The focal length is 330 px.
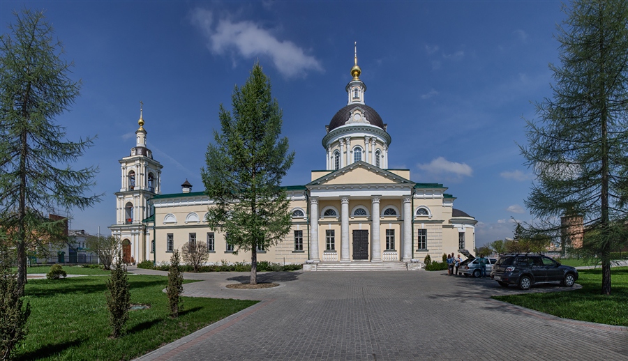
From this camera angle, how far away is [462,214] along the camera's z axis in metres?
37.9

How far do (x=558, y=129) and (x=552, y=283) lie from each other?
8.23m

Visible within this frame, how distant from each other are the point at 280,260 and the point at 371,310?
65.9 feet

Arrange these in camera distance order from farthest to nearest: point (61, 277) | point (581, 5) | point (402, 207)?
point (402, 207) → point (61, 277) → point (581, 5)

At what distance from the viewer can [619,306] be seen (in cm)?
983

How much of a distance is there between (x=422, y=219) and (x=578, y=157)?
18059 millimetres

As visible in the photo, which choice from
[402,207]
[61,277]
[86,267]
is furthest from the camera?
[86,267]

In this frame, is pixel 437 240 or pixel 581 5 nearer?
pixel 581 5

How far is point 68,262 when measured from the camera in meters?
57.7

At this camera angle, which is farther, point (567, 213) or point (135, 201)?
point (135, 201)

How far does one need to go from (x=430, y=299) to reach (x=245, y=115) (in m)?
12.6

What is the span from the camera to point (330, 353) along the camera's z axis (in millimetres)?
6465

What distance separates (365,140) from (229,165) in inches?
844

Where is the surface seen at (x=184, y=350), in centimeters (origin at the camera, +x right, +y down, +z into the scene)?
(-261, 343, 662)

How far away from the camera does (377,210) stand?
28.0 meters

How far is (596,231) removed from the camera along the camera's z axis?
11.7 metres

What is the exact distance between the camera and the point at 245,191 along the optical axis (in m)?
17.7

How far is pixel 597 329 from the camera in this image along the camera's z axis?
26.0ft

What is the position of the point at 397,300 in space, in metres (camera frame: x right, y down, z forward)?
(3.15, 4.55, 12.40)

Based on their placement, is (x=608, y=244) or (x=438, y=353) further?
(x=608, y=244)

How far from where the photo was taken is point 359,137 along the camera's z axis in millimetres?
36344

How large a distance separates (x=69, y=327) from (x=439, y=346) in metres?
8.74

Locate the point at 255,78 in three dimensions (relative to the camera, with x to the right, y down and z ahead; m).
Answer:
(-3.35, -5.80, 18.61)
